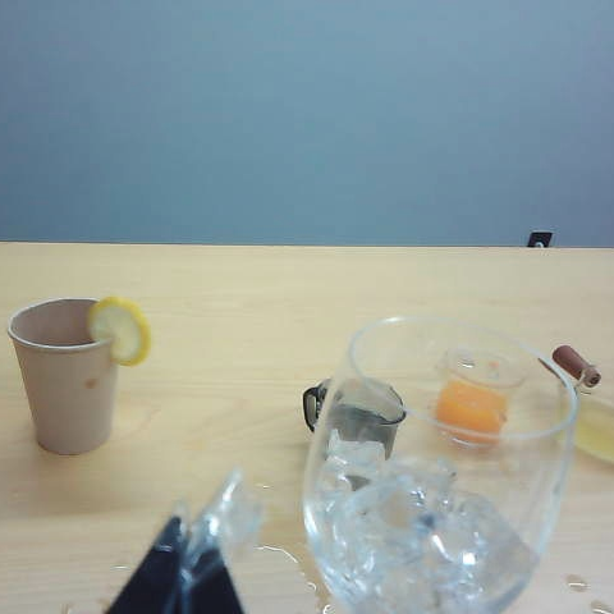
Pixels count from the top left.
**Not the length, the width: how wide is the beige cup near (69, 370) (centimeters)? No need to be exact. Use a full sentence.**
The true width of the beige cup near (69, 370) is 6 cm.

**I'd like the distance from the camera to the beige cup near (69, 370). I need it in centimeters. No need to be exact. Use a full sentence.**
From where the picture was taken, the beige cup near (69, 370) is about 38 cm away.

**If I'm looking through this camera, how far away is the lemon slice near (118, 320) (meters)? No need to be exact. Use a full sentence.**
The lemon slice near (118, 320) has a depth from the camera of 0.38 m.

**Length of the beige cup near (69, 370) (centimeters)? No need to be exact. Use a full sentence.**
Physically, the beige cup near (69, 370) is about 11 cm in length.

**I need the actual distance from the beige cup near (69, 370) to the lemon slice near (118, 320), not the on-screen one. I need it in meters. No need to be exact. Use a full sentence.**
The distance of the beige cup near (69, 370) from the lemon slice near (118, 320) is about 0.05 m.

